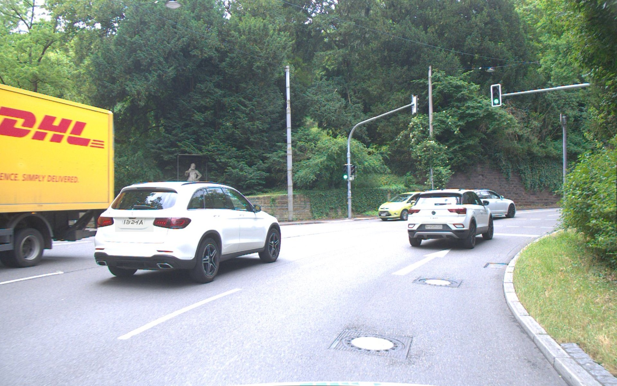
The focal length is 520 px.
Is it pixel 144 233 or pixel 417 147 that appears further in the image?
pixel 417 147

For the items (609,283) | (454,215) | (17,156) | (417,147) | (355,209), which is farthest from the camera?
(417,147)

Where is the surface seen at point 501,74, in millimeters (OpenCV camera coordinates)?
(14292, -8347, 39397)

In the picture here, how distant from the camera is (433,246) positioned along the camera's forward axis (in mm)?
14629

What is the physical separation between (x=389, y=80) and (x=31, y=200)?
32.3 meters

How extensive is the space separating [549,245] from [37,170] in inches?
429

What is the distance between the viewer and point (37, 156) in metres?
10.1

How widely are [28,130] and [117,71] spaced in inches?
1041

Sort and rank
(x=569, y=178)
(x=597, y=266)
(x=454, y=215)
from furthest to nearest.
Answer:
(x=454, y=215) → (x=569, y=178) → (x=597, y=266)

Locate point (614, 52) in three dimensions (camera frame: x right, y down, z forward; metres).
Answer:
(5.07, -2.20, 8.73)

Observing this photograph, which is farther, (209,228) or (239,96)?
(239,96)

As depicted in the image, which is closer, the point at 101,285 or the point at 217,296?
the point at 217,296

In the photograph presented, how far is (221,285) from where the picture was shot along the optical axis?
8.50 m

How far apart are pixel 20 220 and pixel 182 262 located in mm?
4447

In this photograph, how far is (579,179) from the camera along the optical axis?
29.0 ft

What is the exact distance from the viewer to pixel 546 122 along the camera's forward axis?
40334mm

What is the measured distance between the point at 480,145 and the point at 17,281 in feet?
113

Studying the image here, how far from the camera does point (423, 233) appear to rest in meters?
13.7

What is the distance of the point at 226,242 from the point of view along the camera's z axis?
9.24 m

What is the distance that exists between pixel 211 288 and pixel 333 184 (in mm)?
26183

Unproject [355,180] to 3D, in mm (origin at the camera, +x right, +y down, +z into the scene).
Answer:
(3139, -646, 38693)

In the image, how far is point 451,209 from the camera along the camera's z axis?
44.0 ft

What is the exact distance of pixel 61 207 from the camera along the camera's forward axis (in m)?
10.7
